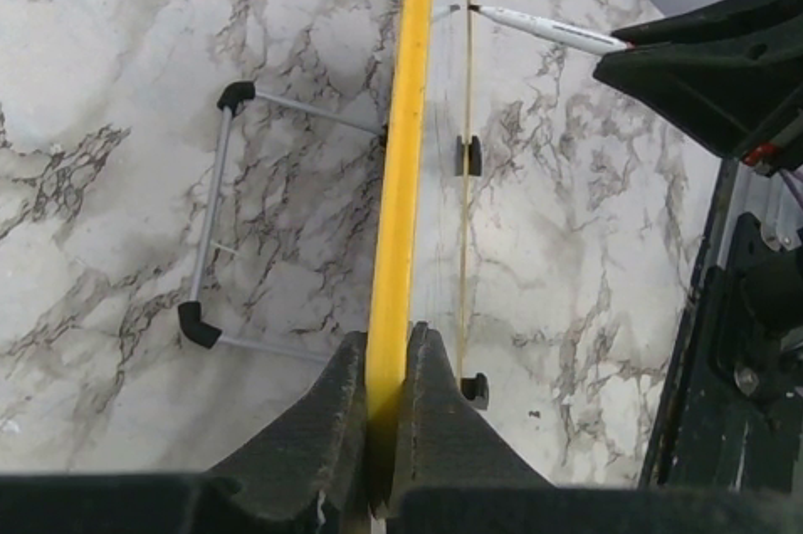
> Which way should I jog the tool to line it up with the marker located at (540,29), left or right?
right
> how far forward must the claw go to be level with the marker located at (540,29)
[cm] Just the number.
23.8
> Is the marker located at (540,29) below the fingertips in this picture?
no
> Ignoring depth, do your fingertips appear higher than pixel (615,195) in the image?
no
